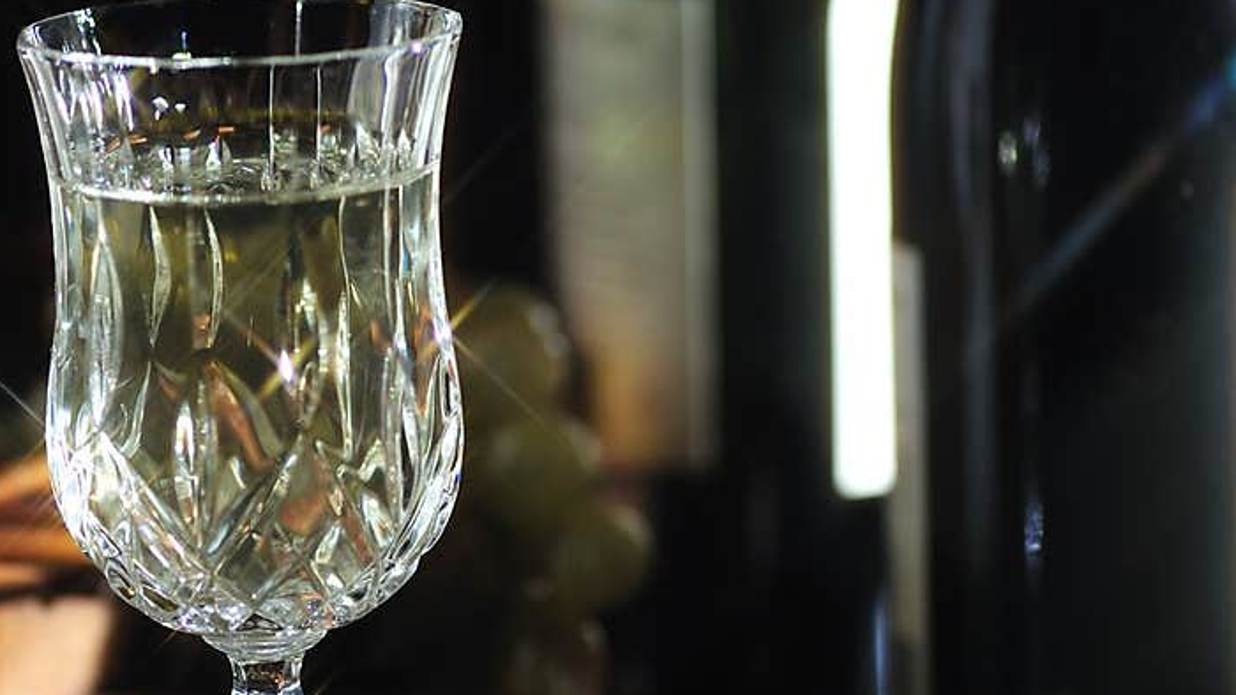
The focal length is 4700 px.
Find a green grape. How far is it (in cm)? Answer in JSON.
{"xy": [509, 355], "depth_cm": 88.4}
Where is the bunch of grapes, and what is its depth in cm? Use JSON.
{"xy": [500, 625], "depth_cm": 86.4}
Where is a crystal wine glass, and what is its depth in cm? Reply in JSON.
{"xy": [256, 501], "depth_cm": 71.0}
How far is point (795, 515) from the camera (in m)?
0.96
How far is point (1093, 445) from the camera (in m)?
0.81
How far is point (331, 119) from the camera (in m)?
0.72
